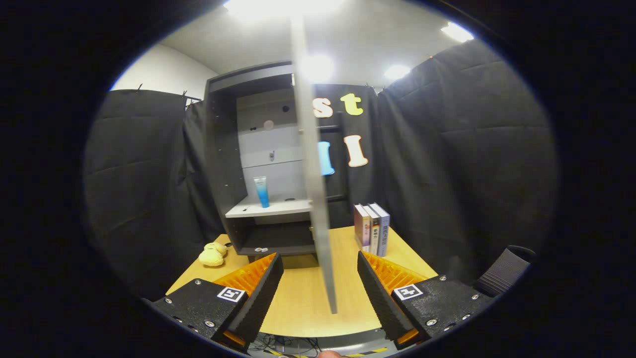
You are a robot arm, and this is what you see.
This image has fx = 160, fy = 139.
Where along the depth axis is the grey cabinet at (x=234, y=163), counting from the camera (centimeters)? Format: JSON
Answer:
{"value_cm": 64.5}
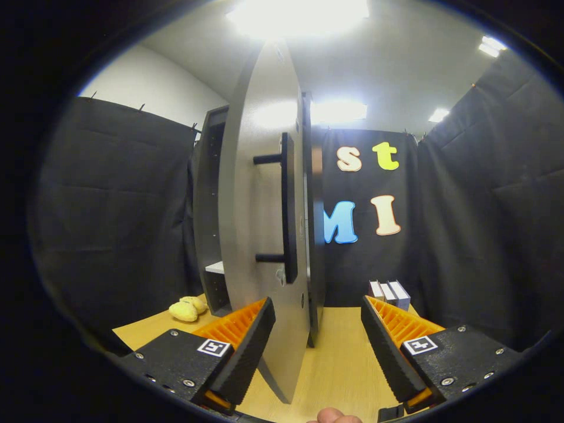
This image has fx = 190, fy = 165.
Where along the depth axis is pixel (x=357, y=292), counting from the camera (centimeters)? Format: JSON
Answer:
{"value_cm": 94.3}
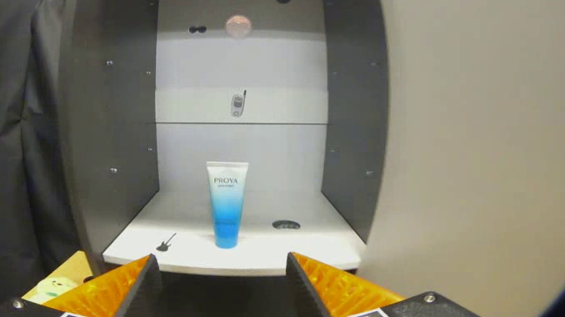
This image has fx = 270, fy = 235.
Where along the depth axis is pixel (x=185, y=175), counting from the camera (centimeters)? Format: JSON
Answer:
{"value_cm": 49.5}
